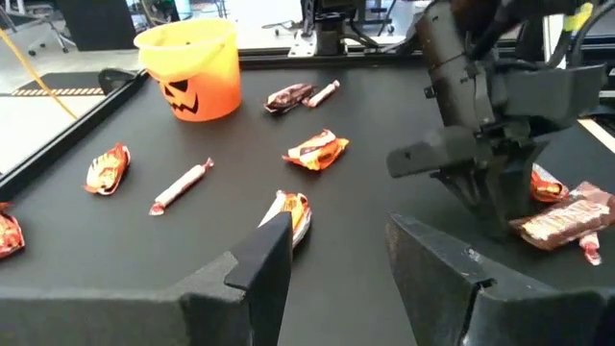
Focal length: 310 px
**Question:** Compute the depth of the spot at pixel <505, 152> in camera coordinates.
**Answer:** 24.8 centimeters

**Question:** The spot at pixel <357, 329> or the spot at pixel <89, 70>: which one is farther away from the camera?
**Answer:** the spot at pixel <89, 70>

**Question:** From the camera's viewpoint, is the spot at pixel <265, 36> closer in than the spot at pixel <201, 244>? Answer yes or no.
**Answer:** no

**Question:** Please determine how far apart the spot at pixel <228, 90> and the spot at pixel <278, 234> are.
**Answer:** 42.6 centimeters

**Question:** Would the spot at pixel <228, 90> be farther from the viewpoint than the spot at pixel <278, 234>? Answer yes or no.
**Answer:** yes

